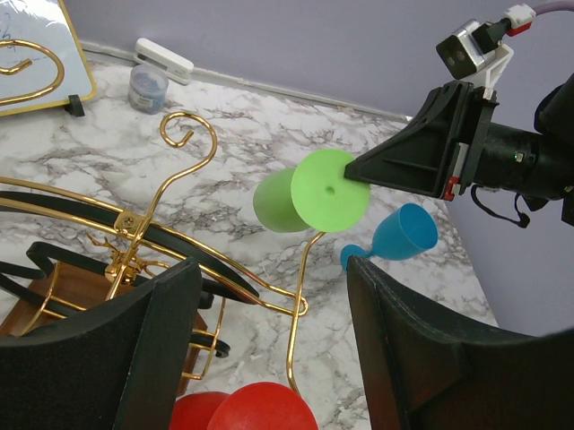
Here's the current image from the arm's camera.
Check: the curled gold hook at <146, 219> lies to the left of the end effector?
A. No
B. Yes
B. Yes
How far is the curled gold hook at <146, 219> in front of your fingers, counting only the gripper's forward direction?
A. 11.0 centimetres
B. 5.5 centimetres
B. 5.5 centimetres
